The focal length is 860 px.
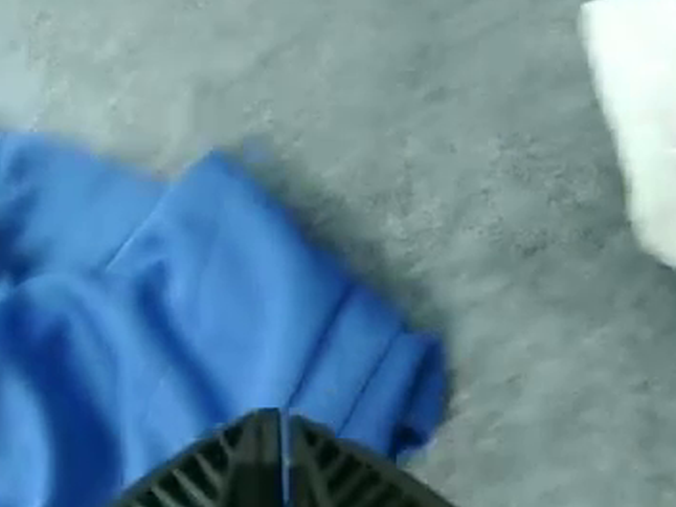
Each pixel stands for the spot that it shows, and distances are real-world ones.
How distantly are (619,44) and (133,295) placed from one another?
0.148m

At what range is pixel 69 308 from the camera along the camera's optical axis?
25.8 cm

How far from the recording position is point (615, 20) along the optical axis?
21.0cm

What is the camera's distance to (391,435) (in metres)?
0.228

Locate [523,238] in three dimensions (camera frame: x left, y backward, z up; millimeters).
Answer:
(-53, -245, 4)

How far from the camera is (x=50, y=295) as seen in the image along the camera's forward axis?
26.2 cm

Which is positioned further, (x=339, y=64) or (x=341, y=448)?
(x=339, y=64)

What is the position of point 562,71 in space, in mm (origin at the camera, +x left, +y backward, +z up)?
(-64, -249, 52)

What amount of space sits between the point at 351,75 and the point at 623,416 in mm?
128

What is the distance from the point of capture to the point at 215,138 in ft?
0.921

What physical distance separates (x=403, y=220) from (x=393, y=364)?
0.050 m

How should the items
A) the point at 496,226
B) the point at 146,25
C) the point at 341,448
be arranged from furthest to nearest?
the point at 146,25 → the point at 496,226 → the point at 341,448

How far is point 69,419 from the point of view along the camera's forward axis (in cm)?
23.0

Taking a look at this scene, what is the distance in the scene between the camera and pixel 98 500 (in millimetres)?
223

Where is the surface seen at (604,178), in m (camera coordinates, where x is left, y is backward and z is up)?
(-0.074, -0.241, 0.021)

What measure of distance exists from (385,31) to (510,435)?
126 mm

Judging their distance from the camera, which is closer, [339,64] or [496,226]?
[496,226]

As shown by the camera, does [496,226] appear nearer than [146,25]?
Yes

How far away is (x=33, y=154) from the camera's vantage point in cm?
29.4

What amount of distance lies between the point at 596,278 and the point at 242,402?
102mm

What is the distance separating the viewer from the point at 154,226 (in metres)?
0.264

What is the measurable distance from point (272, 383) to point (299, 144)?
8.3cm

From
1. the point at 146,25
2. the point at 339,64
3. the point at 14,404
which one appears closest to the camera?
the point at 14,404
